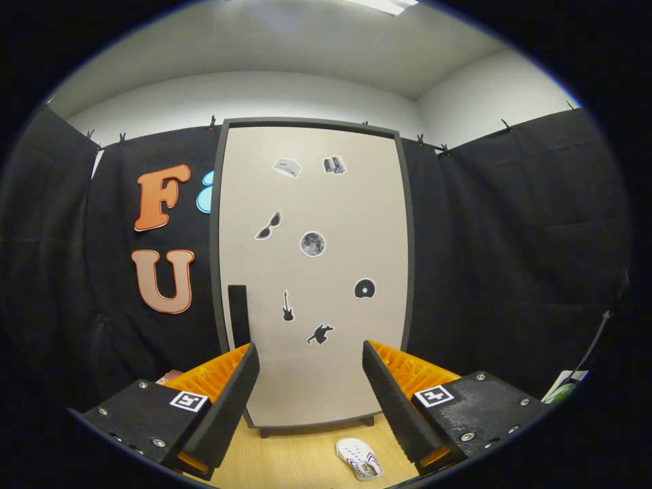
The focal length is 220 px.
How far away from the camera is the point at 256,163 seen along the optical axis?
13.76 inches

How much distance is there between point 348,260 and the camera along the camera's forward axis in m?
0.382

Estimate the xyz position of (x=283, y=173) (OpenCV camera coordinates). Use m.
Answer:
(-0.071, -0.141, 0.361)

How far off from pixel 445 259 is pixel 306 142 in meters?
1.038

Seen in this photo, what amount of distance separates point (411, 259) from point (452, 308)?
2.851 feet

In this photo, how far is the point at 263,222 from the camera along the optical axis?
0.349 meters

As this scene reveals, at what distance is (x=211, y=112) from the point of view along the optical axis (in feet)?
3.425

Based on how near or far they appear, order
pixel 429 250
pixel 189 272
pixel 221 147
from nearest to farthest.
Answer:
pixel 221 147, pixel 189 272, pixel 429 250

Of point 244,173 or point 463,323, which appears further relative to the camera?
point 463,323

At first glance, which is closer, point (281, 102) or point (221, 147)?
point (221, 147)

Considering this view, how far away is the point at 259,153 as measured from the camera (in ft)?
1.152

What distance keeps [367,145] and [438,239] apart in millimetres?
933

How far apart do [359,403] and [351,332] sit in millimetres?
236

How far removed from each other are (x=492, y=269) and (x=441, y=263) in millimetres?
329

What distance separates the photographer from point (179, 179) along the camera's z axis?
0.741 meters

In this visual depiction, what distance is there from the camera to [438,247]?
1.136m

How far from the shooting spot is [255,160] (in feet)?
1.145

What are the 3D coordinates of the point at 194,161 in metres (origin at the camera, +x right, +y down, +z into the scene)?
(-0.548, -0.412, 0.766)

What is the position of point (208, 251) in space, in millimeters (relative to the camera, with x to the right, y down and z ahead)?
(-445, 28, 760)

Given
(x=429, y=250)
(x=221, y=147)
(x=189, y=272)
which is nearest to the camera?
(x=221, y=147)

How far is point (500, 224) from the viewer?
78.2cm

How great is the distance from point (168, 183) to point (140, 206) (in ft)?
0.550

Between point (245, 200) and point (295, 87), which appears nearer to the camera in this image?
point (245, 200)
